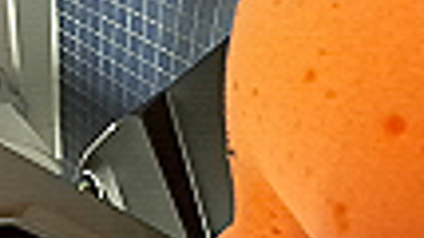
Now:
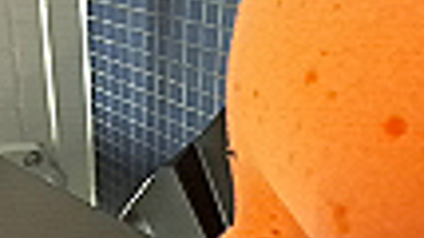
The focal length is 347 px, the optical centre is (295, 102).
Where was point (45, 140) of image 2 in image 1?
[5, 65]
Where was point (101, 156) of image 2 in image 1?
[66, 88]
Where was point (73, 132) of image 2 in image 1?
[36, 61]
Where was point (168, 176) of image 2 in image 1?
[136, 128]
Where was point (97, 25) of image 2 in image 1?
out of view
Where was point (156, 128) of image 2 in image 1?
[124, 65]
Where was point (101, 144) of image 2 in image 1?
[67, 76]
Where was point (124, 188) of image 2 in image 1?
[90, 124]
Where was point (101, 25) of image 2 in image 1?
out of view
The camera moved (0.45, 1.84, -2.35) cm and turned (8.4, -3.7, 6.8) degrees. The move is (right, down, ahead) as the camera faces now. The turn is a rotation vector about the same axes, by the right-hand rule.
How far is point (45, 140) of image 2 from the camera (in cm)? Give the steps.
Match in image 1: (5, 65)
Lens distortion: small
Without the rotation = (5, 65) rotated by (-8.4, 3.7, -6.8) degrees = (41, 148)
Parallax in y = 148 − 140 = 8 px, too small to triangulate
Depth ≈ 101.8 cm
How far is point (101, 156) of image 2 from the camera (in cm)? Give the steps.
Match in image 1: (66, 88)
Lens distortion: small
Without the rotation = (66, 88) rotated by (-8.4, 3.7, -6.8) degrees = (98, 164)
Parallax in y = 164 − 156 = 8 px, too small to triangulate
Depth ≈ 113.1 cm
